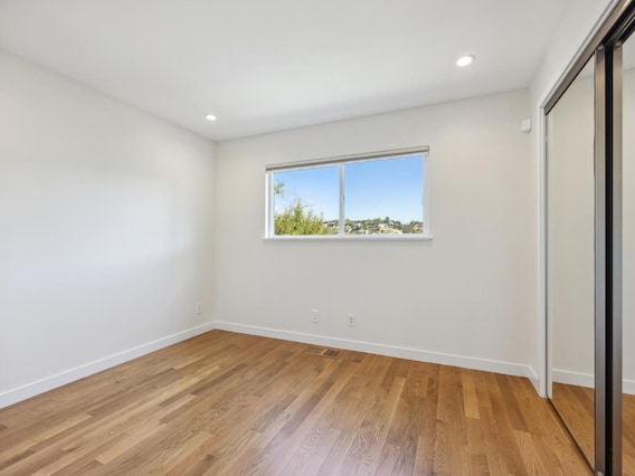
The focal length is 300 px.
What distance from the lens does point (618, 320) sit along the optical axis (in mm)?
1278

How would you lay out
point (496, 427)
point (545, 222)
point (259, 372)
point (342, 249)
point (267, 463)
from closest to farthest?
point (267, 463)
point (496, 427)
point (545, 222)
point (259, 372)
point (342, 249)

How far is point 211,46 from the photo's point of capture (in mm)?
2028

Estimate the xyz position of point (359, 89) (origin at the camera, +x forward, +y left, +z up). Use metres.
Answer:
(2.59, -0.37, 1.29)

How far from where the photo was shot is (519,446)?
5.37 feet

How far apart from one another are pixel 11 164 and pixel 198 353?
2154 millimetres

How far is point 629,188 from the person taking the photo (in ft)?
4.08

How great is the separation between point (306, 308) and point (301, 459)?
1844 millimetres

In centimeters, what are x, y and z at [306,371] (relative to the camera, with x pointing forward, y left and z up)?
(263, 9, -118)

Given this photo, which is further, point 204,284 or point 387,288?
point 204,284

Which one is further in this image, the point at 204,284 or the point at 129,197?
the point at 204,284

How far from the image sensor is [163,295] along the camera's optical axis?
3248 millimetres

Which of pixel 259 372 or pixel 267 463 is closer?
pixel 267 463

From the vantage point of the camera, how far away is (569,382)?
1.78 m

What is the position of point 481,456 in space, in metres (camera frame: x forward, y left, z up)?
(1.56, -0.86, -1.15)

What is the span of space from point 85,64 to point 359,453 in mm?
3216

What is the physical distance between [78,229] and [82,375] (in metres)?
1.22

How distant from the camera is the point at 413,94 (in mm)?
2650

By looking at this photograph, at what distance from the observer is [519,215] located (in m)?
2.53

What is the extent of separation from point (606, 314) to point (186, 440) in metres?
2.24

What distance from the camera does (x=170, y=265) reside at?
3.33 meters

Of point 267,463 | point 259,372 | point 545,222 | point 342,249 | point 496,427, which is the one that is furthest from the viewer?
point 342,249

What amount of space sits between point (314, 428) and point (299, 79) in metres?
2.56
